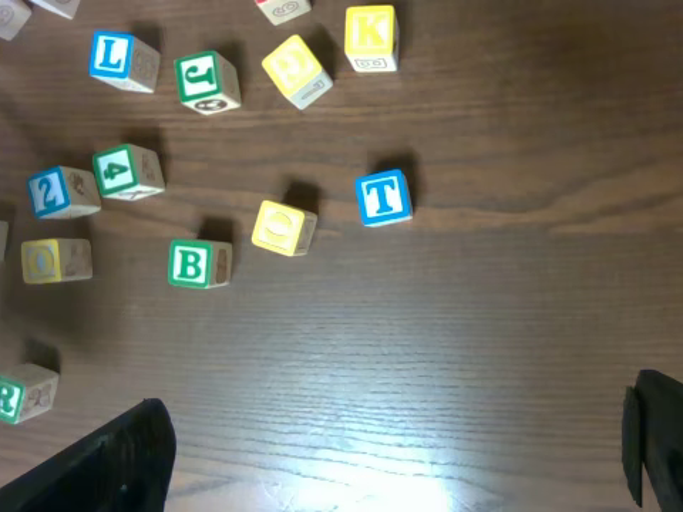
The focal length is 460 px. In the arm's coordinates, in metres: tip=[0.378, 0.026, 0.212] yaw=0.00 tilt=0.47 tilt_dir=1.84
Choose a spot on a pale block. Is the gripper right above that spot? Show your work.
Pale block: pixel (24, 384)
Going straight down, the gripper lands at: (429, 313)
Error right in the picture: about -0.289 m
Error up in the picture: about -0.057 m
Picture right, in the arm's axes = (cos(yaw), sin(yaw)) = (cos(0.00), sin(0.00)) = (1.000, 0.000)
Picture up, in the arm's axes = (-sin(yaw), cos(yaw)) = (0.000, 1.000)
Move = error right * picture right + error up * picture up = -0.289 * (1.000, 0.000) + (-0.057) * (0.000, 1.000) = (-0.289, -0.057) m
Target = tip + move = (0.378, 0.026) + (-0.289, -0.057) = (0.089, -0.031) m
Distance to move = sqrt((-0.289)^2 + (-0.057)^2) = 0.295 m
Lined up (within 0.02 m)? 0.295 >= 0.02, so no
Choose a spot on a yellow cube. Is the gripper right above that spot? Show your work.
Yellow cube: pixel (283, 228)
Going straight down, the gripper lands at: (429, 313)
Error right in the picture: about -0.093 m
Error up in the picture: about 0.056 m
Picture right, in the arm's axes = (cos(yaw), sin(yaw)) = (cos(0.00), sin(0.00)) = (1.000, 0.000)
Picture up, in the arm's axes = (-sin(yaw), cos(yaw)) = (0.000, 1.000)
Move = error right * picture right + error up * picture up = -0.093 * (1.000, 0.000) + 0.056 * (0.000, 1.000) = (-0.093, 0.056) m
Target = tip + move = (0.378, 0.026) + (-0.093, 0.056) = (0.285, 0.082) m
Distance to move = sqrt((-0.093)^2 + 0.056^2) = 0.109 m
Lined up (within 0.02 m)? 0.109 >= 0.02, so no
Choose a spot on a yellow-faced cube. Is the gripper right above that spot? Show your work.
Yellow-faced cube: pixel (59, 256)
Going straight down, the gripper lands at: (429, 313)
Error right in the picture: about -0.257 m
Error up in the picture: about 0.036 m
Picture right, in the arm's axes = (cos(yaw), sin(yaw)) = (cos(0.00), sin(0.00)) = (1.000, 0.000)
Picture up, in the arm's axes = (-sin(yaw), cos(yaw)) = (0.000, 1.000)
Move = error right * picture right + error up * picture up = -0.257 * (1.000, 0.000) + 0.036 * (0.000, 1.000) = (-0.257, 0.036) m
Target = tip + move = (0.378, 0.026) + (-0.257, 0.036) = (0.121, 0.062) m
Distance to move = sqrt((-0.257)^2 + 0.036^2) = 0.260 m
Lined up (within 0.02 m)? 0.260 >= 0.02, so no
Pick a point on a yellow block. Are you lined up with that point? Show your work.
Yellow block: pixel (293, 66)
Going straight down, the gripper lands at: (429, 313)
Error right in the picture: about -0.086 m
Error up in the picture: about 0.158 m
Picture right, in the arm's axes = (cos(yaw), sin(yaw)) = (cos(0.00), sin(0.00)) = (1.000, 0.000)
Picture up, in the arm's axes = (-sin(yaw), cos(yaw)) = (0.000, 1.000)
Move = error right * picture right + error up * picture up = -0.086 * (1.000, 0.000) + 0.158 * (0.000, 1.000) = (-0.086, 0.158) m
Target = tip + move = (0.378, 0.026) + (-0.086, 0.158) = (0.292, 0.184) m
Distance to move = sqrt((-0.086)^2 + 0.158^2) = 0.180 m
Lined up (within 0.02 m)? 0.180 >= 0.02, so no
